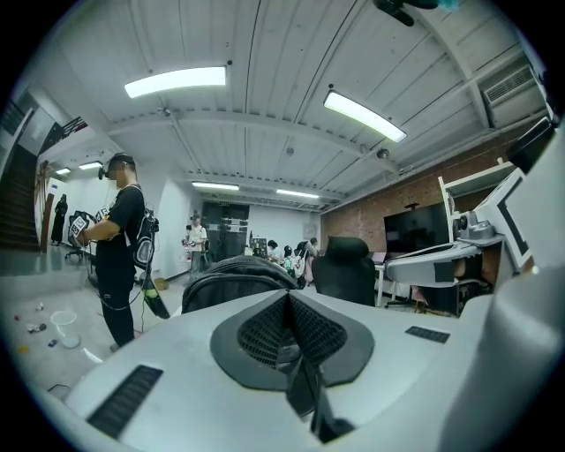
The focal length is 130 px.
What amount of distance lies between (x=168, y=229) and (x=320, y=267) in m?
3.443

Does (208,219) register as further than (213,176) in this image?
Yes

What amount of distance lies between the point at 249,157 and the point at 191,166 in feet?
5.255

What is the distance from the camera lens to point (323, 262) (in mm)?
784

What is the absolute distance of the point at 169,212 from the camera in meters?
2.511

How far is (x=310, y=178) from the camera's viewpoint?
3.440 m

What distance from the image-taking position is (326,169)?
114.79 inches

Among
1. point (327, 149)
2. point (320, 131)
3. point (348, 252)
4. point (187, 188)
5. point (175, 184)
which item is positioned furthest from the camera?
point (187, 188)

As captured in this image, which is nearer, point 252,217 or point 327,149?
point 327,149

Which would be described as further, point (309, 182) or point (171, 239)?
point (309, 182)

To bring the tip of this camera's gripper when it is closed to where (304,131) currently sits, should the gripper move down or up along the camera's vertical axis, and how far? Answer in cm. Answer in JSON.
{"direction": "up", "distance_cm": 146.1}

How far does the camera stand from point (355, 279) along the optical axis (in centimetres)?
78.2

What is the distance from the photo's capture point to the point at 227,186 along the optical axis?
9.876ft

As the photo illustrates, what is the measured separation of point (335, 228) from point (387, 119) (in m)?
3.862

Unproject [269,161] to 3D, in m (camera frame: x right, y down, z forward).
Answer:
(-0.357, -1.420, 2.759)

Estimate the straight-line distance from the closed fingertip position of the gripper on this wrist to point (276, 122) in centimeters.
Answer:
217.7

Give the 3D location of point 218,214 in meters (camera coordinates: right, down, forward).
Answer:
(-2.356, -0.401, 4.369)

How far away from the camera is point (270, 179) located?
3.604 meters

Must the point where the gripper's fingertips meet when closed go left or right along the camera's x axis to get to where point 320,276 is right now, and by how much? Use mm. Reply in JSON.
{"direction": "right", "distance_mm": 199}

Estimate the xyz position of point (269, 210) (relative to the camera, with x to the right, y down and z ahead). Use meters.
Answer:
(-0.577, -0.534, 4.700)

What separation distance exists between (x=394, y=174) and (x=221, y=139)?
3652 millimetres

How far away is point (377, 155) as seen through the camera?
1.725 meters

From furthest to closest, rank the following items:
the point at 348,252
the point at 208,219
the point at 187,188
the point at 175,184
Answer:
the point at 208,219
the point at 187,188
the point at 175,184
the point at 348,252

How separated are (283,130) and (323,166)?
1451mm

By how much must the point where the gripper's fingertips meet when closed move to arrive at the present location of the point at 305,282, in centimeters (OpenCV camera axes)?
(33.1, 91.0, 204.8)

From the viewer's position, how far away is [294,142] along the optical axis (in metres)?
2.163

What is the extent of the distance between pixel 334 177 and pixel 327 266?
9.941ft
